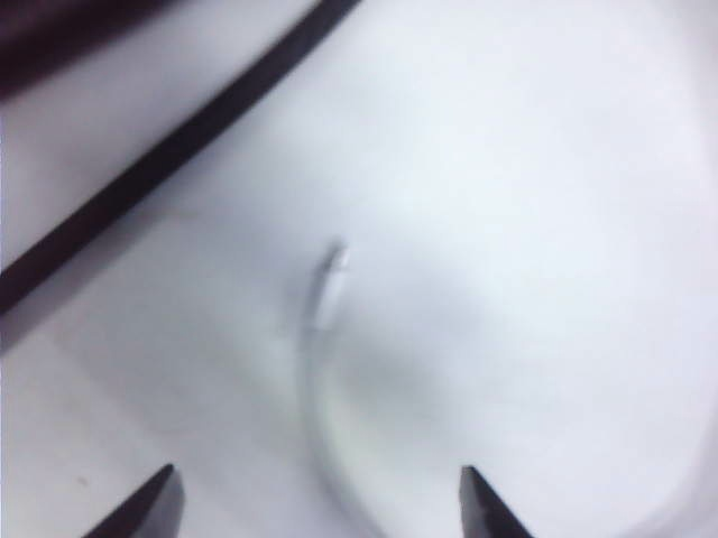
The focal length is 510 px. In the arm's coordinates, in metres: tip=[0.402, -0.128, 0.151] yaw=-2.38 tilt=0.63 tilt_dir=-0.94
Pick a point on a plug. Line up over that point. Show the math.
Plug: at (334, 263)
Spot straight below the gripper: (318, 415)
Gap right in the image ≈ 0.004 m
Gap up in the image ≈ 0.047 m
Image right, in the arm's axes = (cos(yaw), sin(yaw)) = (cos(-2.38), sin(-2.38)) = (-0.724, -0.690)
Image up, in the arm's axes = (-sin(yaw), cos(yaw)) = (0.690, -0.724)
Move = gap right × image right + gap up × image up = 0.004 × (-0.724, -0.690) + 0.047 × (0.690, -0.724) = (0.030, -0.037) m
Target = tip + move = (0.402, -0.128) + (0.030, -0.037) = (0.432, -0.165) m
Distance to move = √(0.030² + (-0.037)²) = 0.048 m
Lined up already (within 0.02 m)? 0.048 ≥ 0.02, so no
